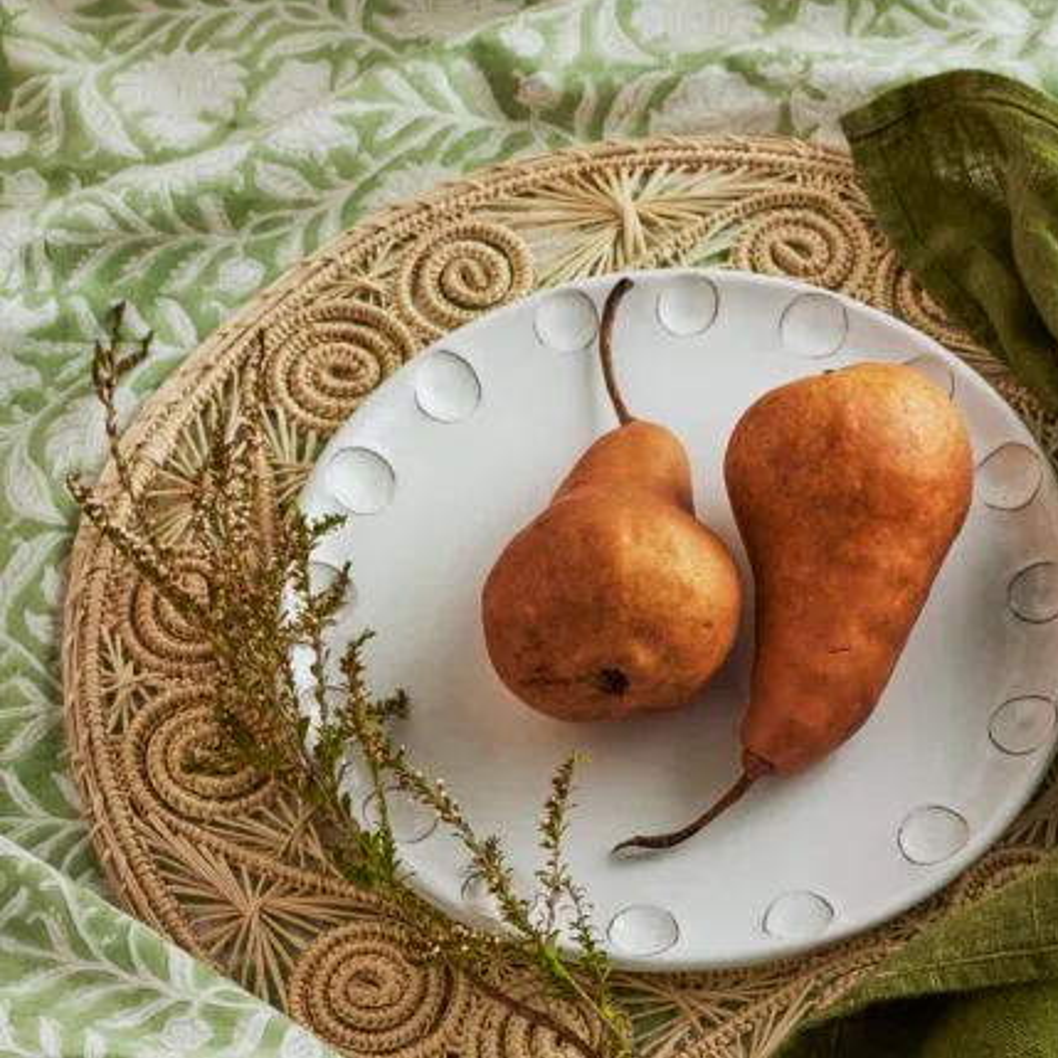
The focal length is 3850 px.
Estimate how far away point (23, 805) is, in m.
1.208
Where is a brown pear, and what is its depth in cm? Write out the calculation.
Position in the image: (834, 556)
Edges: (676, 842), (889, 363)
Size in the image = √((889 - 676)² + (842 - 363)²) = 524 px
True size ≈ 16.1 cm
Depth = focal length × true size / size in the image = 3850 × 16.1 / 524 = 118.3 cm
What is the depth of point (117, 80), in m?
1.389
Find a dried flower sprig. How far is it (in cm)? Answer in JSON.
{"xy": [341, 713], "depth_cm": 115.1}
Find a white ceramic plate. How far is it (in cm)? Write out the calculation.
Position in the image: (659, 770)
Edges: (356, 413), (1009, 815)
Size in the image = √((1009 - 356)² + (815 - 413)²) = 767 px
True size ≈ 24.3 cm
Depth = focal length × true size / size in the image = 3850 × 24.3 / 767 = 122.0 cm
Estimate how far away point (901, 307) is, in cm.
131.3
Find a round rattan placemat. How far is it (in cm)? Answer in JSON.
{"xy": [270, 837], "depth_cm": 119.3}
